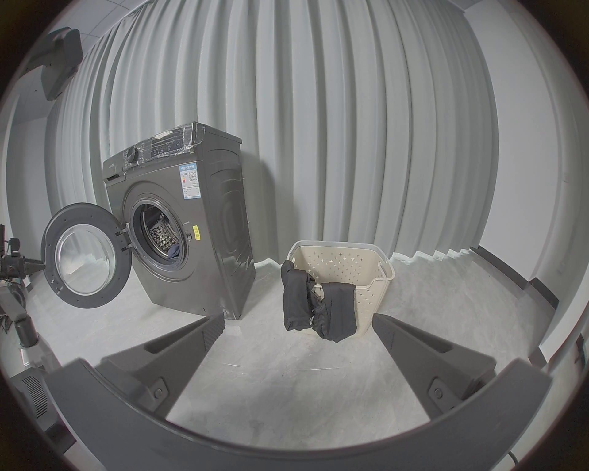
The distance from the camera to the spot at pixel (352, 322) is fifty centimetres.
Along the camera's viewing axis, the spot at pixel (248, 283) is eighty-eight centimetres out.
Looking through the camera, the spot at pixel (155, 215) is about seventy-three centimetres away.
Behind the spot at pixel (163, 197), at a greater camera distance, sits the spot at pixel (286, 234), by sixty-five centimetres.
